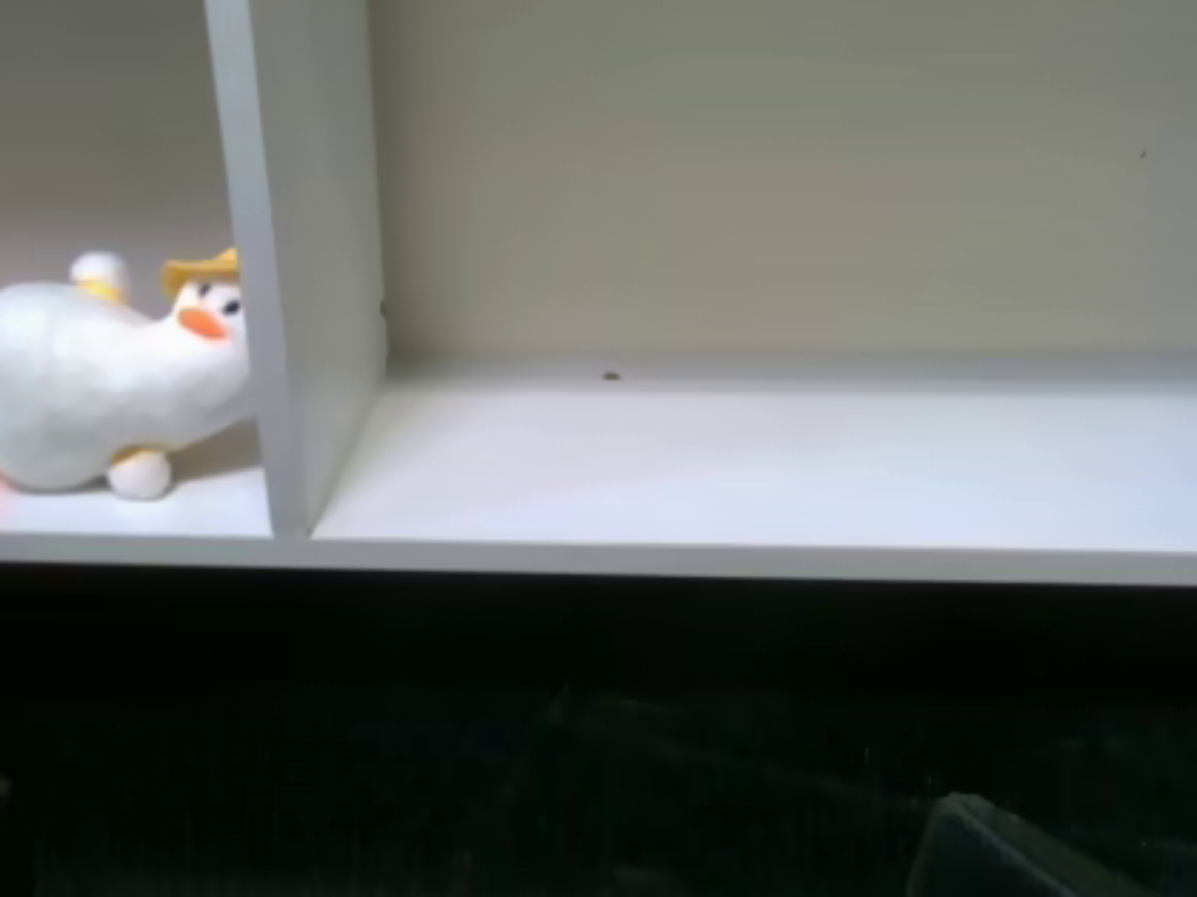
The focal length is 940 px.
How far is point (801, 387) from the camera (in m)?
0.43
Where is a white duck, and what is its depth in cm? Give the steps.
Pixel: (98, 387)
Edge pixels: (35, 283), (43, 488)
Span in the image = √((43 − 35)² + (488 − 283)²) = 205 px
Actual span ≈ 7.7 cm
Depth = focal length × actual span ÷ span in the image = 940 × 7.7 ÷ 205 = 35.3 cm
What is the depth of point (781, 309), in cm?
46.1
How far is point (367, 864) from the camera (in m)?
0.30
